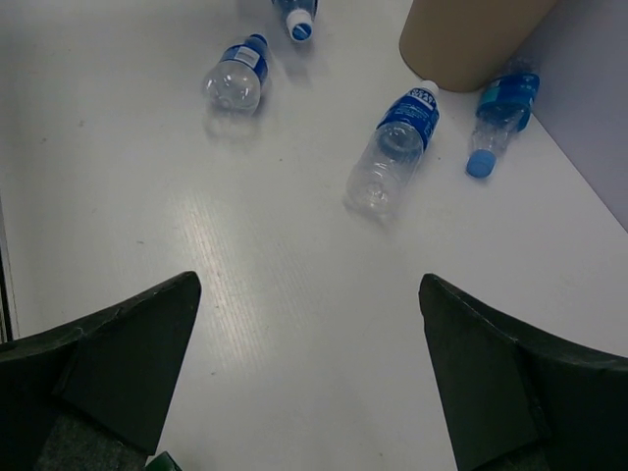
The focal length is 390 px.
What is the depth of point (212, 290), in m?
0.367
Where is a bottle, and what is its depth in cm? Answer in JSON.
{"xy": [385, 169], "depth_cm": 44.8}
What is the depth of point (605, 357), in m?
0.072
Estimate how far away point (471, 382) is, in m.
0.097
